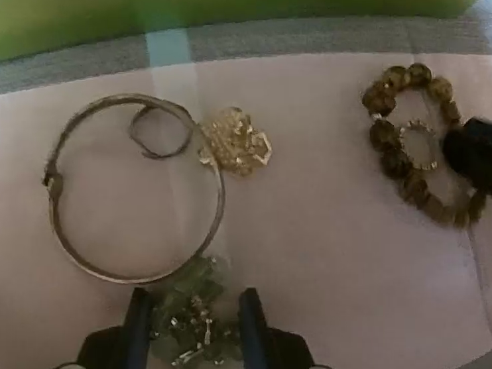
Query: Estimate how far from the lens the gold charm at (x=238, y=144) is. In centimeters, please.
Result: 13.9
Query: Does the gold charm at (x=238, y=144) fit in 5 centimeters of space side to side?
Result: Yes
